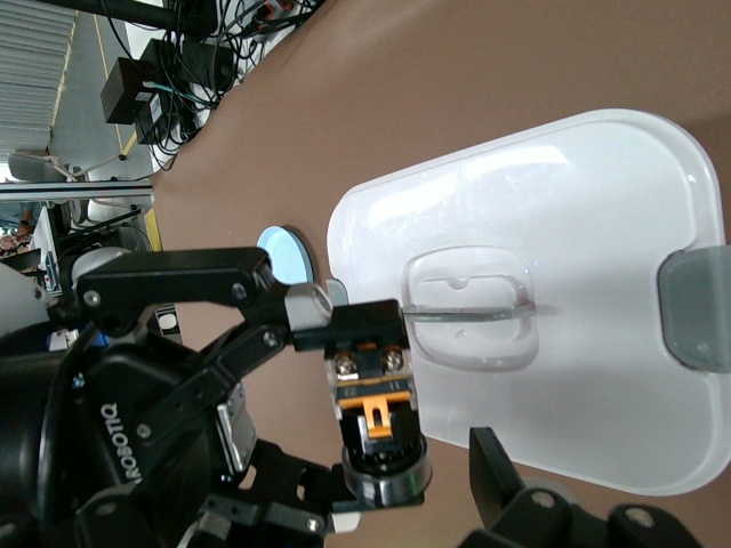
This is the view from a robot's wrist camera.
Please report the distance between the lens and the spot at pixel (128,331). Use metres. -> about 0.173 metres
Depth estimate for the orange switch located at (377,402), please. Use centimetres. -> about 15.2 centimetres
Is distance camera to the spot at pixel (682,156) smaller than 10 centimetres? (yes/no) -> no
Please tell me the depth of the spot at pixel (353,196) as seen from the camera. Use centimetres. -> about 42.0 centimetres
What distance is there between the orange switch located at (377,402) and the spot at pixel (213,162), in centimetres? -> about 98.0 centimetres
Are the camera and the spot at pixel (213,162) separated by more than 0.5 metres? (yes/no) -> yes
